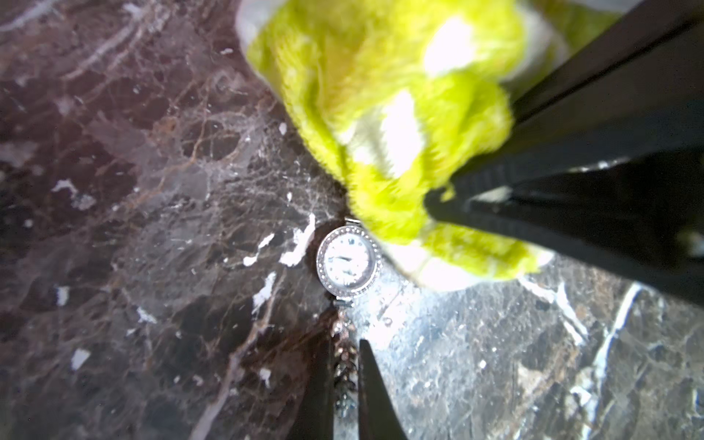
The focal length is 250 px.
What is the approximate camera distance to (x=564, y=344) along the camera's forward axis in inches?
4.87

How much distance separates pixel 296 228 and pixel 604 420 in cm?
18.2

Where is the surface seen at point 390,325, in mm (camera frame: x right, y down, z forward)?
(19, 45, 105)

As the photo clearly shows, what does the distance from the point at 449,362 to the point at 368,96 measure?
110mm

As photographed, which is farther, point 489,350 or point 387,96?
point 489,350

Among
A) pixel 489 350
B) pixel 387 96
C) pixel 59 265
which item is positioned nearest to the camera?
pixel 387 96

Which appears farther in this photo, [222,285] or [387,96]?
[222,285]

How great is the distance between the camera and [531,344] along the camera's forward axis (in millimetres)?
119

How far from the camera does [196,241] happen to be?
0.09m

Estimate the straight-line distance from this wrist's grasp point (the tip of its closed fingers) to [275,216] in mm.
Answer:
57

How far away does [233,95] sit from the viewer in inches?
3.75

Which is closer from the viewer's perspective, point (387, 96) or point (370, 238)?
point (387, 96)

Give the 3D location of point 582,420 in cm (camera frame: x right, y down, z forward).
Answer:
(11.9, 9.7, 12.4)

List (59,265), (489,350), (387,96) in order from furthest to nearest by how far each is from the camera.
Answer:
(489,350) > (59,265) > (387,96)

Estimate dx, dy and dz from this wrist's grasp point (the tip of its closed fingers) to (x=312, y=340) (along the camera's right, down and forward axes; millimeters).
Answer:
(-13, -3, 2)

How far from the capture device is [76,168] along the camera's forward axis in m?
0.08

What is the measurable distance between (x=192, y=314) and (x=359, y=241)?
0.217 ft

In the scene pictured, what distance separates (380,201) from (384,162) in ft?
0.04

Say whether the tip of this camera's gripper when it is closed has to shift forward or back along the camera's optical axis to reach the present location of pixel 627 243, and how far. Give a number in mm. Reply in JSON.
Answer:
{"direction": "back", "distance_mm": 32}

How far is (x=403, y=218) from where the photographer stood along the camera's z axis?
8.6 centimetres

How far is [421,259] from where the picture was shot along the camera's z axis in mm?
95

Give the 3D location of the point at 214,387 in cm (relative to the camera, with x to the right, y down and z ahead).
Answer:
(-4.8, 5.9, 9.0)

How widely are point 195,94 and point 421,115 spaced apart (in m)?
0.08

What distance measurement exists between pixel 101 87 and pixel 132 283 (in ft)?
0.21

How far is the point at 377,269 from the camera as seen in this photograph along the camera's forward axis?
101mm

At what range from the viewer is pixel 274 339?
0.10 meters

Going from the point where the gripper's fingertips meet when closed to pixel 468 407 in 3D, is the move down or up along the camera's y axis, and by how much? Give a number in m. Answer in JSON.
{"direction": "down", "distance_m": 0.032}
